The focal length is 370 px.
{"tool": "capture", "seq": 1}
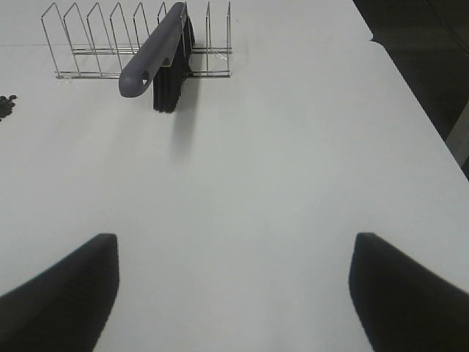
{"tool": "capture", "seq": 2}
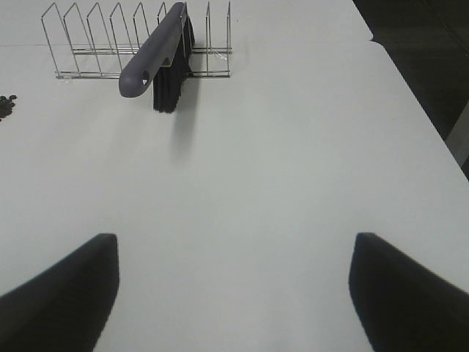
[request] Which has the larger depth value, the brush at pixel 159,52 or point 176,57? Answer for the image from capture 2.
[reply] Point 176,57
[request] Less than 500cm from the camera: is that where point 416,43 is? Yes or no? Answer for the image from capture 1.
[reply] Yes
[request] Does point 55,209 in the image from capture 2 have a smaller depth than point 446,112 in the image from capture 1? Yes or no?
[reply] Yes
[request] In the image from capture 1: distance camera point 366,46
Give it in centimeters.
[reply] Roughly 71.0cm
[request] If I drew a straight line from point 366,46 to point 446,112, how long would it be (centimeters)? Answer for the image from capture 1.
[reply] Roughly 149.7cm
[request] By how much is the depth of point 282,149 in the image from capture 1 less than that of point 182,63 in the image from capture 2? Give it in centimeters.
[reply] 9.7cm
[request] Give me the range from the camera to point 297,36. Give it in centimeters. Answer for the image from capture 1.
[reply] Roughly 74.0cm
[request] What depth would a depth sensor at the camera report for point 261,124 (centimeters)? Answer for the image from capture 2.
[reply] Roughly 55.1cm
